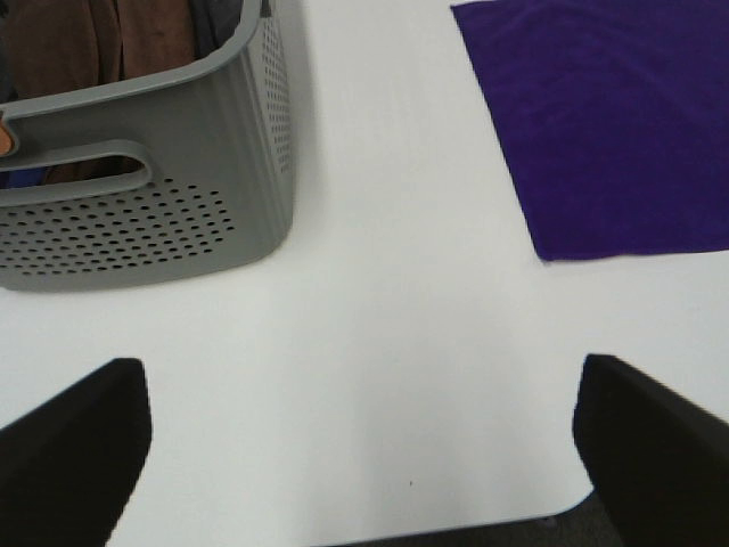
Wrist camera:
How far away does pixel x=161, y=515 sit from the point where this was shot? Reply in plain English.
The estimated depth of pixel x=161, y=515 from the camera is 13.4 inches.

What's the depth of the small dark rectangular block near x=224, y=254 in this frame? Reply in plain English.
This photo doesn't show any small dark rectangular block.

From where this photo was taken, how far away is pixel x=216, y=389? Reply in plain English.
The estimated depth of pixel x=216, y=389 from the camera is 15.0 inches.

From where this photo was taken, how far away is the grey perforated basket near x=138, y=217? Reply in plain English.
The camera sees the grey perforated basket near x=138, y=217 at a depth of 13.5 inches.

